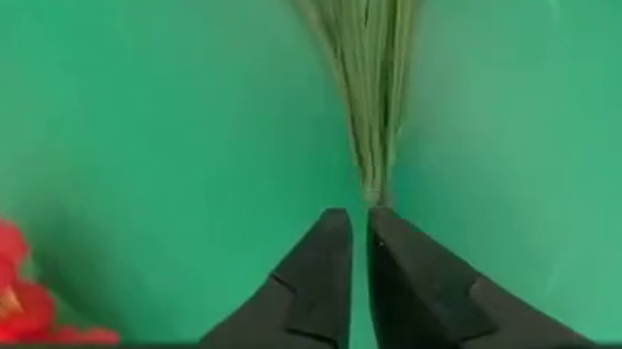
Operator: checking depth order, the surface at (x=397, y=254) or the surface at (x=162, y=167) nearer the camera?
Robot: The surface at (x=397, y=254).
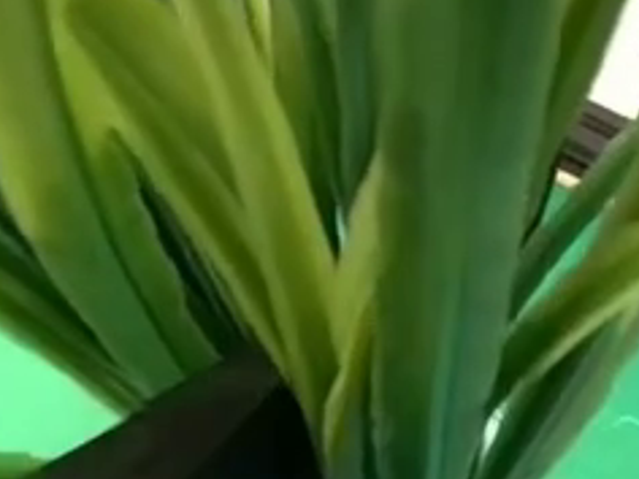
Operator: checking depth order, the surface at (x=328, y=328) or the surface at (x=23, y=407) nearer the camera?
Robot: The surface at (x=328, y=328).
